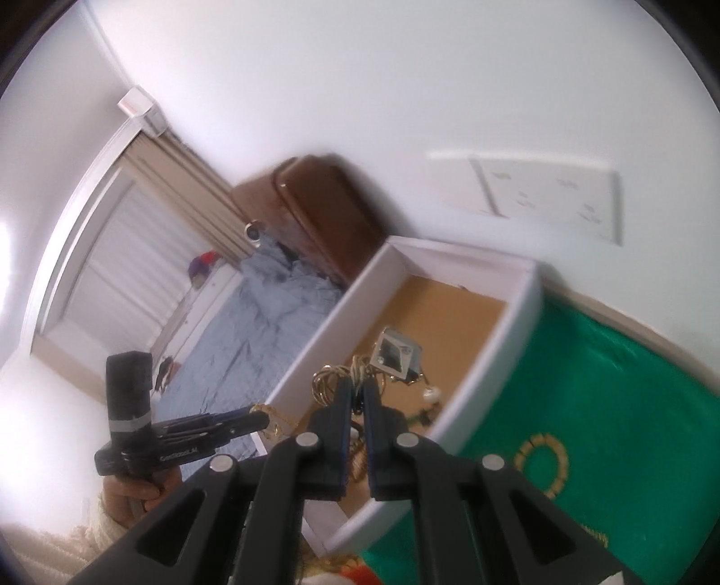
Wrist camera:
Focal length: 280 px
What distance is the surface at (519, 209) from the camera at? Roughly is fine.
28 centimeters from the camera.

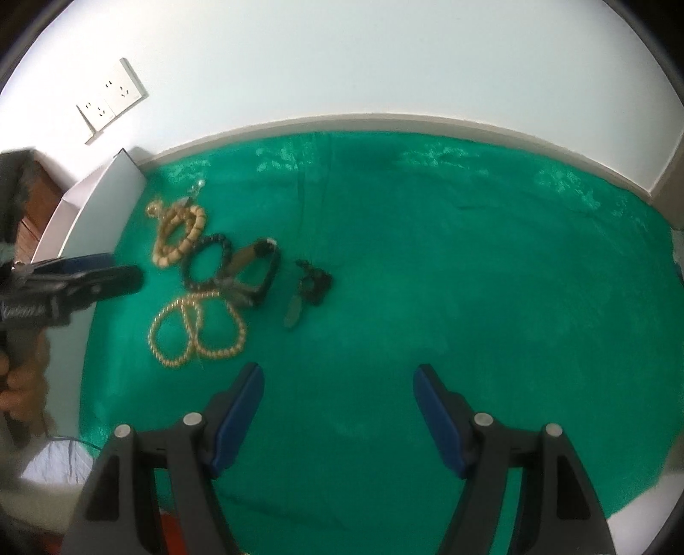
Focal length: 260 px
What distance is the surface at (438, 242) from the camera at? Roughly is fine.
24 centimeters from the camera.

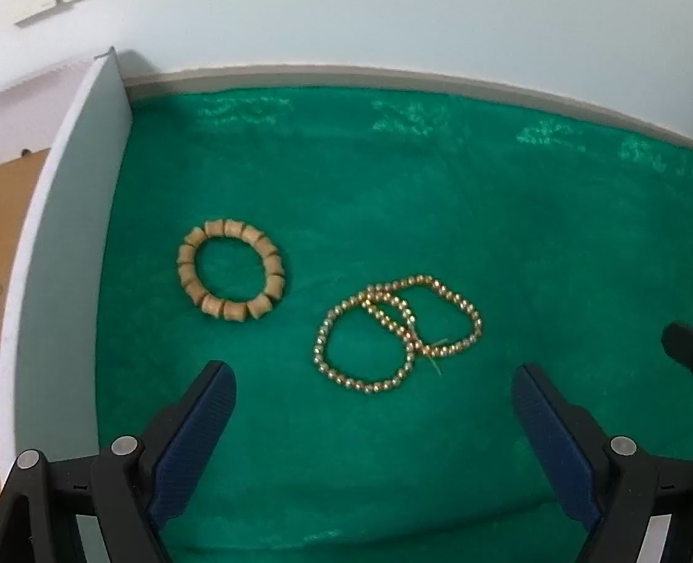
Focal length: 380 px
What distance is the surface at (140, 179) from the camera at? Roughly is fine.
33 centimeters from the camera.

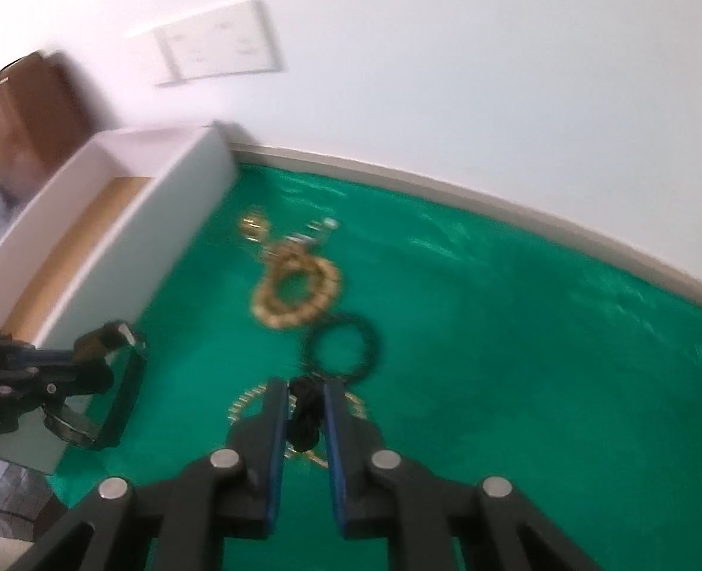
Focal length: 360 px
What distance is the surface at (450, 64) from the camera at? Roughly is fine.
28 centimeters from the camera.

